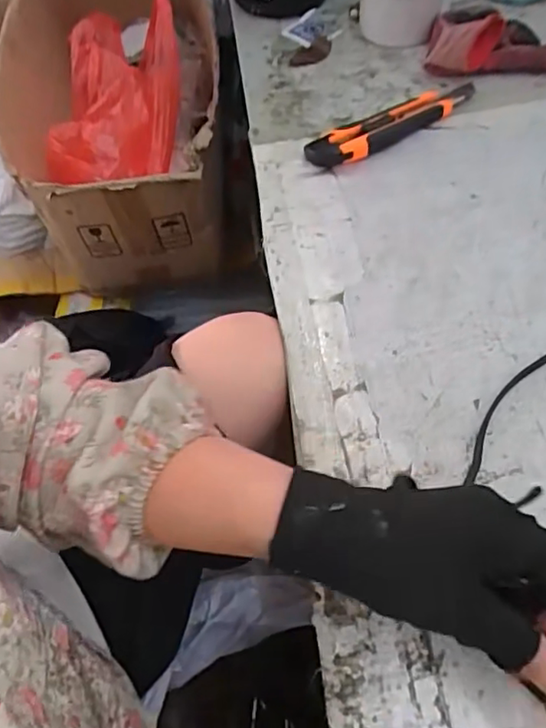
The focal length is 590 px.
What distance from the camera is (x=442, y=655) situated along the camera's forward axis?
0.983ft

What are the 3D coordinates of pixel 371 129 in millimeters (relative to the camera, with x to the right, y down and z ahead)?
(86, -206, 514)

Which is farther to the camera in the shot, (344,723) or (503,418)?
(503,418)

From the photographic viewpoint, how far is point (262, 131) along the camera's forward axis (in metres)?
0.554

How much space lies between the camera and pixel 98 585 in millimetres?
439

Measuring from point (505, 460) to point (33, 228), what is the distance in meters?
0.813

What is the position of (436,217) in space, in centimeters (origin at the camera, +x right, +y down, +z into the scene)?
(13.1, -11.8, 46.8)

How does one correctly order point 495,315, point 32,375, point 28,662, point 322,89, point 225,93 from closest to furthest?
point 28,662
point 32,375
point 495,315
point 322,89
point 225,93

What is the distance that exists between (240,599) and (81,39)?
29.92 inches

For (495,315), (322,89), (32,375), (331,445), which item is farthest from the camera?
(322,89)

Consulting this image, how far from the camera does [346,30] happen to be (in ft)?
2.111

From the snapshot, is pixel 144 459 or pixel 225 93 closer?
pixel 144 459

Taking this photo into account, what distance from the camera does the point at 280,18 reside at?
0.664 m

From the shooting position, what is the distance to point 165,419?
305 millimetres

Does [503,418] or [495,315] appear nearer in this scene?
[503,418]

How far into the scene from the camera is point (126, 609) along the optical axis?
44.7cm

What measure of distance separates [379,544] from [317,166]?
0.355 meters

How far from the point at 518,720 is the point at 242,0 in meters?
0.715

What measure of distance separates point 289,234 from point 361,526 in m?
0.267

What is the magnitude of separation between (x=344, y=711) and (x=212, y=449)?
0.460 feet

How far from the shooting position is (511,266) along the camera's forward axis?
43.6cm

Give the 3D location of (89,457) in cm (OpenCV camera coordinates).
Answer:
(-8.9, 4.5, 28.9)

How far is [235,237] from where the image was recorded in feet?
3.008
